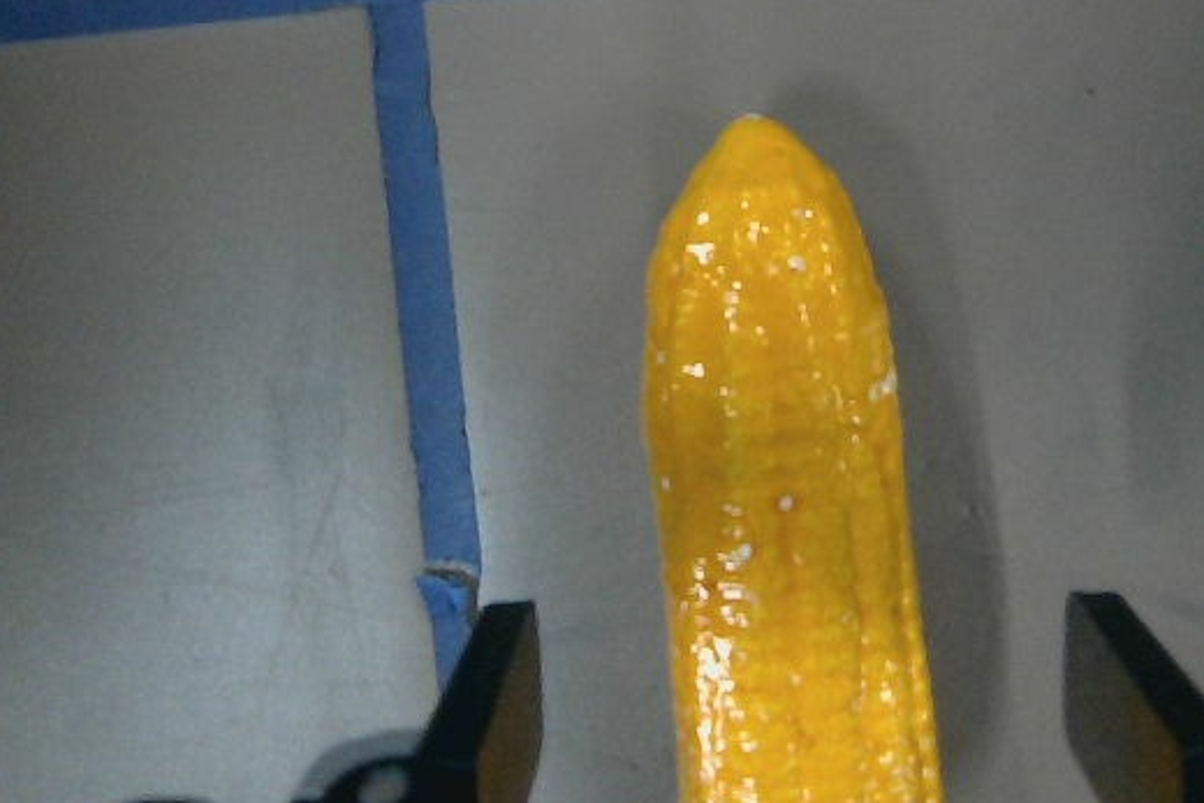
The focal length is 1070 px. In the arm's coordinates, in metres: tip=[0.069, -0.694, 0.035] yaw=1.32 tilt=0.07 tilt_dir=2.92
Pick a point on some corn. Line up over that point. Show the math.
Corn: pixel (783, 461)
Going straight down, the gripper lands at: (799, 647)
Gap right in the picture ≈ -0.002 m
Gap up in the picture ≈ 0.029 m
Picture right, in the arm's axes = (cos(yaw), sin(yaw)) = (cos(1.32), sin(1.32)) = (0.248, 0.969)
Picture up, in the arm's axes = (-sin(yaw), cos(yaw)) = (-0.969, 0.248)
Move = gap right · picture right + gap up · picture up = -0.002 · (0.248, 0.969) + 0.029 · (-0.969, 0.248) = (-0.029, 0.005) m
Goal = tip + move = (0.069, -0.694) + (-0.029, 0.005) = (0.040, -0.689) m
Distance to move = √((-0.029)² + 0.005²) = 0.029 m
Lined up to begin with (within 0.02 m)? 0.029 ≥ 0.02, so no
